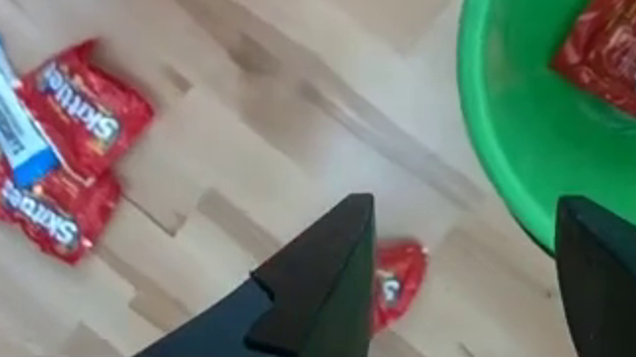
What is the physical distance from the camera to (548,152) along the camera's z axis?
0.272 m

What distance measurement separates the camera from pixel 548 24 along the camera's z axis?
0.314m

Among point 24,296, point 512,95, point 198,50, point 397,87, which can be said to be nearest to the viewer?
point 512,95

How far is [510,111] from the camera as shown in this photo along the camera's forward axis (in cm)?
25.6

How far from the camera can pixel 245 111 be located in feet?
1.287

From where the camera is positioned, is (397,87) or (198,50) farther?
(198,50)

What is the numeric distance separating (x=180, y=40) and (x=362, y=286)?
13.01 inches

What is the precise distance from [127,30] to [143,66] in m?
0.023

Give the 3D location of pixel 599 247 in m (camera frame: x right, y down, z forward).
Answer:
(0.037, 0.009, 0.081)

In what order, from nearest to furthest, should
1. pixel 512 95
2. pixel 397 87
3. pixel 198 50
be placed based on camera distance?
pixel 512 95 → pixel 397 87 → pixel 198 50

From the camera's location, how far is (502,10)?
231 mm

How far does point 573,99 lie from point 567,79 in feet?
0.036

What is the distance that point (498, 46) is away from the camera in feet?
0.799

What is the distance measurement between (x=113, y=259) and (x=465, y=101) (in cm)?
29.4

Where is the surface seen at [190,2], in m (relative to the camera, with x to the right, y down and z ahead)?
(-0.074, -0.105, 0.390)

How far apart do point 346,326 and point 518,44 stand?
0.777ft

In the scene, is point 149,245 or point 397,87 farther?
point 149,245

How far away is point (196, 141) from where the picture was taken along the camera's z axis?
0.406m

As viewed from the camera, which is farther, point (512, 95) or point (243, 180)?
point (243, 180)

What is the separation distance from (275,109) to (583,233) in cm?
31.0

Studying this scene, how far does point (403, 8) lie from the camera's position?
351 millimetres

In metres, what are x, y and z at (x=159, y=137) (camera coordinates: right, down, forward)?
(-0.095, -0.026, 0.413)

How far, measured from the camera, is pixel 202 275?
422mm
